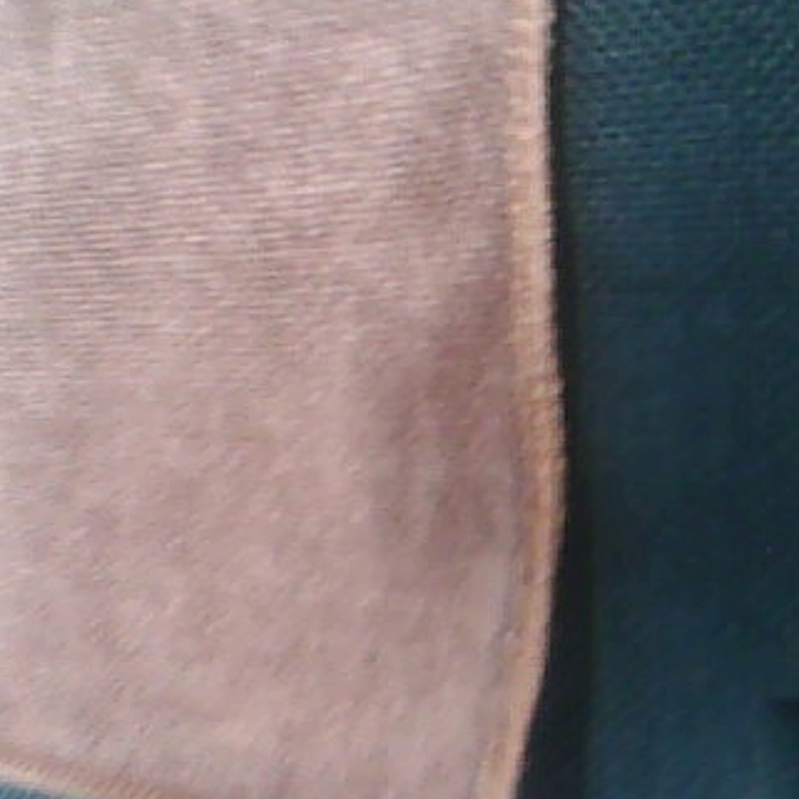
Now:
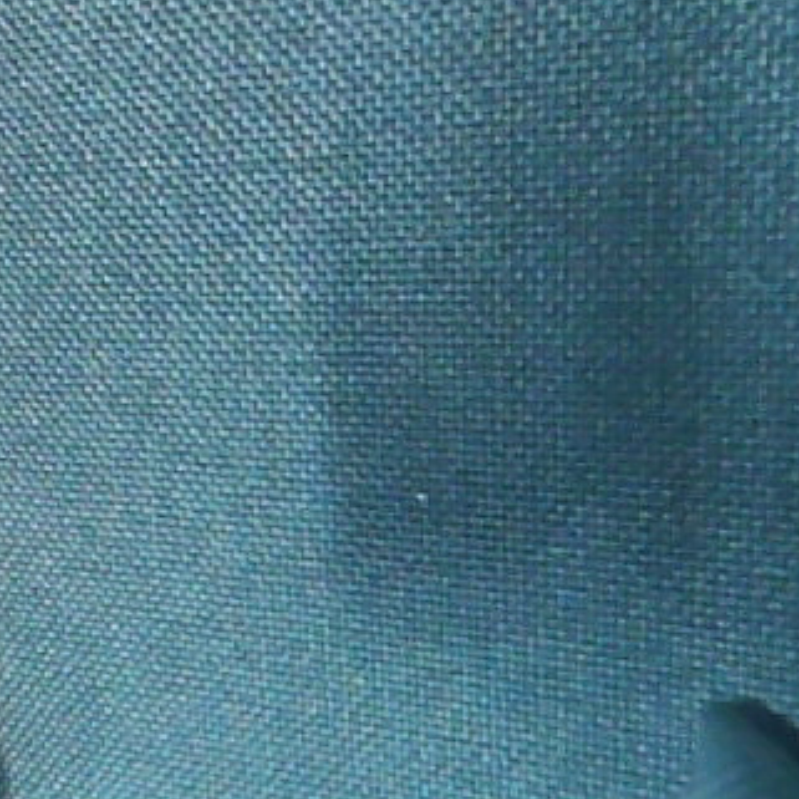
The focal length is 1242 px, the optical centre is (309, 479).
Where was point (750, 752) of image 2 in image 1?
on the gripper
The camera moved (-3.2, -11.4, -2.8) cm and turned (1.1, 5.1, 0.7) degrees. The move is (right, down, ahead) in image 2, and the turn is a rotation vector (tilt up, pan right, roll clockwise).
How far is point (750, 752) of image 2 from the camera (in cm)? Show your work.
In image 1: it moves with the camera, so can't triangulate
Depth ≈ 10.5 cm
